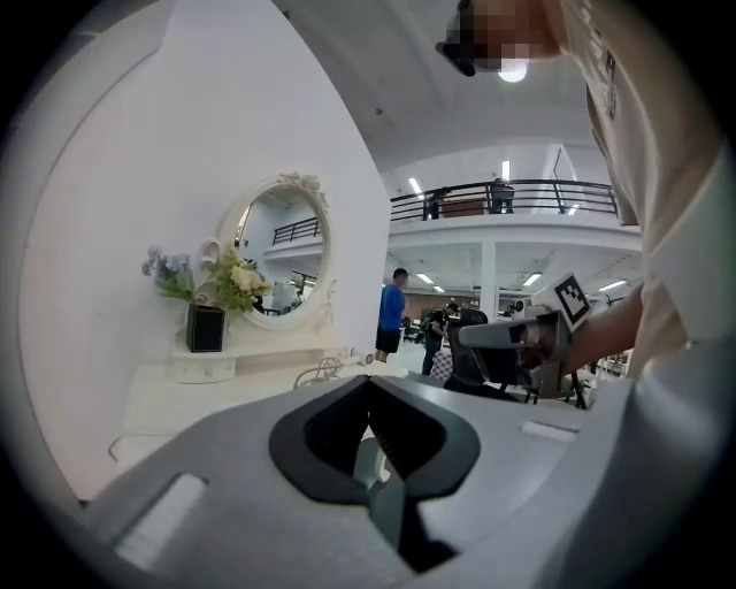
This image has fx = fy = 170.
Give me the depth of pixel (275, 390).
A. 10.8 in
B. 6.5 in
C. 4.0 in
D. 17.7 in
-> D
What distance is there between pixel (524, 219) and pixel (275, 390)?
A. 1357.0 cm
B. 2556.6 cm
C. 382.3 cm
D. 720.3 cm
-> C
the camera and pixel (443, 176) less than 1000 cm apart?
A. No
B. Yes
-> B
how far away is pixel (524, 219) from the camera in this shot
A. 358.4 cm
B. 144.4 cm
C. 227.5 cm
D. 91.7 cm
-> C
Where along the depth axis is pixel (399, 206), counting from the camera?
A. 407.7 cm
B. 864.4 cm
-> A
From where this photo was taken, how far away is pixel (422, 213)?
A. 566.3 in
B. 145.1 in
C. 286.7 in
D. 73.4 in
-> B
